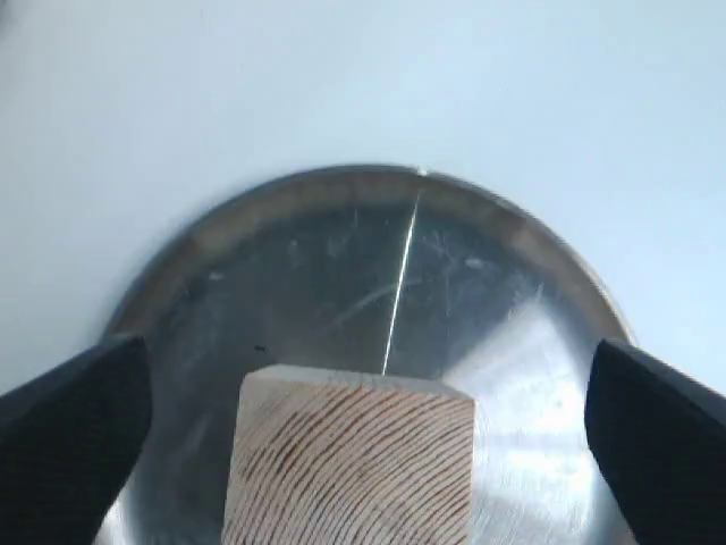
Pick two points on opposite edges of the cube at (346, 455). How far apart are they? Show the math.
True size ≈ 8.1 cm
Endpoints: (231, 455), (474, 455)
Apparent size = 474 − 231 = 243 px
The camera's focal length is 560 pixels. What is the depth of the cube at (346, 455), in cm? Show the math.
Depth = focal length × true size ÷ apparent size = 560 × 8.1 ÷ 243 = 18.7 cm
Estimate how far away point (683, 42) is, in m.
0.296
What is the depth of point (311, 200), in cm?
27.7
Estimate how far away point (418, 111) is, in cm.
28.7
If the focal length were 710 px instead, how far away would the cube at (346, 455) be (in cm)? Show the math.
Depth = focal length × true size ÷ apparent size = 710 × 8.1 ÷ 243 = 23.7 cm
